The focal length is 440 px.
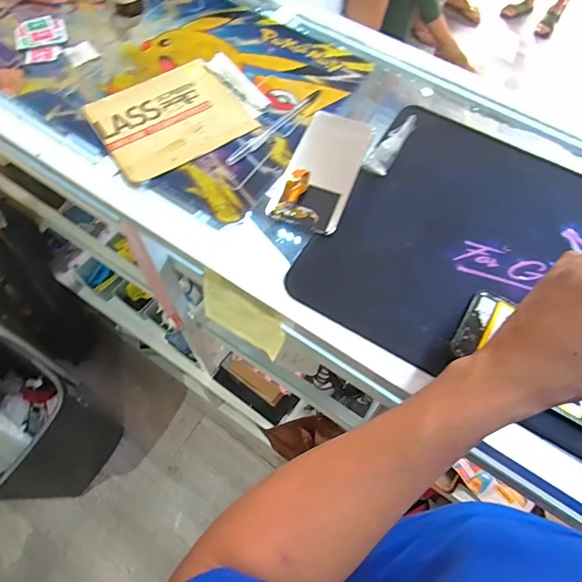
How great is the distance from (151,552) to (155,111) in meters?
1.190

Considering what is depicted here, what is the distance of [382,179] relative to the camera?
467 millimetres

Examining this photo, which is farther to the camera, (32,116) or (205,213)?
(32,116)

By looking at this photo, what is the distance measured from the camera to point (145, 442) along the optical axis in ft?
4.364

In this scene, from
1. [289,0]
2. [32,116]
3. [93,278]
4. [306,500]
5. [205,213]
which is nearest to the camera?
[306,500]

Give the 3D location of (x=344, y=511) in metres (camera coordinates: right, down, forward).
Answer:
(0.034, 0.139, 0.279)

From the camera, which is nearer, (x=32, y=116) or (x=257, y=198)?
(x=257, y=198)

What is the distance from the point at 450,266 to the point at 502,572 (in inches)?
10.32

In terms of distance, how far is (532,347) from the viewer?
282mm

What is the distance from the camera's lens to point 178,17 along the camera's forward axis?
1.945 feet

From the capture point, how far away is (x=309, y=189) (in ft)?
1.531

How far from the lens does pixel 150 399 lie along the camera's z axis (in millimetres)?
1382

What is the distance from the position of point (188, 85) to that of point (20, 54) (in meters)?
0.218

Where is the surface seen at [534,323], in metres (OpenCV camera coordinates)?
(0.160, 0.022, 0.291)

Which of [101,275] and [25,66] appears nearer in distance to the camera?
[25,66]

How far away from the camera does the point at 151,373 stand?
4.639ft

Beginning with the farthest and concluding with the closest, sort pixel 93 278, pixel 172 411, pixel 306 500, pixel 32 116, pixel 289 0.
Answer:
1. pixel 172 411
2. pixel 93 278
3. pixel 289 0
4. pixel 32 116
5. pixel 306 500

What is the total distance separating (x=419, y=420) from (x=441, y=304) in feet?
0.504

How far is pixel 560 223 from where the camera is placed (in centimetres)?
45.2

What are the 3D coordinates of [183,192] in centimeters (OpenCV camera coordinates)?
(-11.1, -10.2, 45.8)

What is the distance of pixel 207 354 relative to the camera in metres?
1.039

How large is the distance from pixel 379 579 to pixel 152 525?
1.128 meters

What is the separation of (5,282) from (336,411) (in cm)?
87.3
